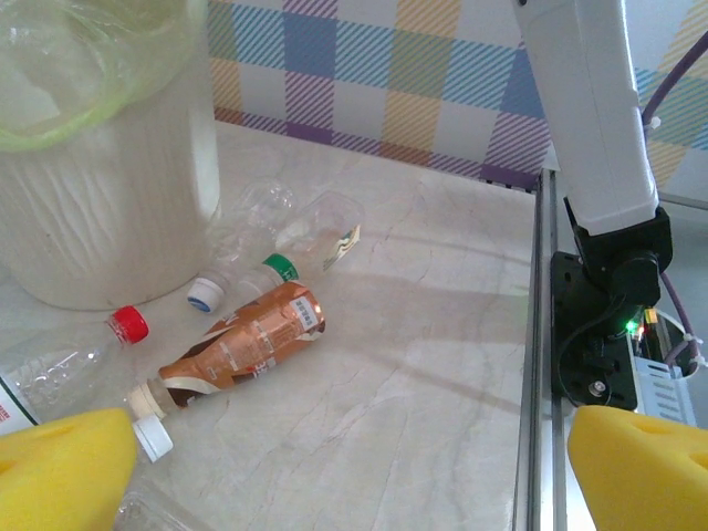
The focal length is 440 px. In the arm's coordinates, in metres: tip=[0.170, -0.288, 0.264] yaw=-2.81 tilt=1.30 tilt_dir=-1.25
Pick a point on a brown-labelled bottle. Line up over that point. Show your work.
Brown-labelled bottle: pixel (238, 350)
Spot straight below the gripper: below the image
Offset right in the image ≈ -0.077 m
Offset up in the image ≈ 0.168 m
Image right, in the arm's axes = (cos(yaw), sin(yaw)) = (cos(-2.81), sin(-2.81)) = (-0.946, -0.326)
Image up, in the arm's axes = (-sin(yaw), cos(yaw)) = (0.326, -0.946)
Move = offset right · image right + offset up · image up = -0.077 · (-0.946, -0.326) + 0.168 · (0.326, -0.946) = (0.128, -0.134) m
Target = tip + move = (0.170, -0.288) + (0.128, -0.134) = (0.298, -0.422) m
Length of the move = √(0.128² + (-0.134)²) = 0.185 m
Already lined up (within 0.02 m)? 0.185 ≥ 0.02, so no
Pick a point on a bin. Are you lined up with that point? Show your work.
Bin: pixel (101, 222)
Spot straight below the gripper: below the image
Offset right in the image ≈ -0.191 m
Offset up in the image ≈ 0.237 m
Image right, in the arm's axes = (cos(yaw), sin(yaw)) = (cos(-2.81), sin(-2.81)) = (-0.946, -0.326)
Image up, in the arm's axes = (-sin(yaw), cos(yaw)) = (0.326, -0.946)
Move = offset right · image right + offset up · image up = -0.191 · (-0.946, -0.326) + 0.237 · (0.326, -0.946) = (0.258, -0.162) m
Target = tip + move = (0.170, -0.288) + (0.258, -0.162) = (0.428, -0.450) m
Length of the move = √(0.258² + (-0.162)²) = 0.305 m
Lined up (within 0.02 m)? 0.305 ≥ 0.02, so no
